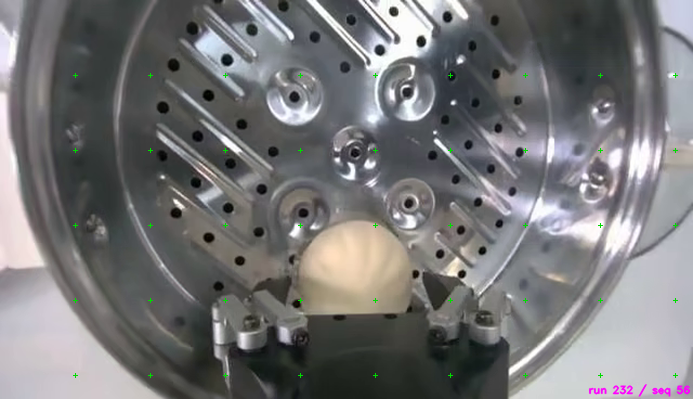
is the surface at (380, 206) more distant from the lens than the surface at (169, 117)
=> Yes.
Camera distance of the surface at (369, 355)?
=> 5.6 inches.
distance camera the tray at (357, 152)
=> 9.4 inches.
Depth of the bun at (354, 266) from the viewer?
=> 8.9 inches.
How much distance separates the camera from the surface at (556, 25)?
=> 8.9 inches.
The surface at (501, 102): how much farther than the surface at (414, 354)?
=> 4.2 inches.
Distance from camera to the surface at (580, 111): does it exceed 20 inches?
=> No.
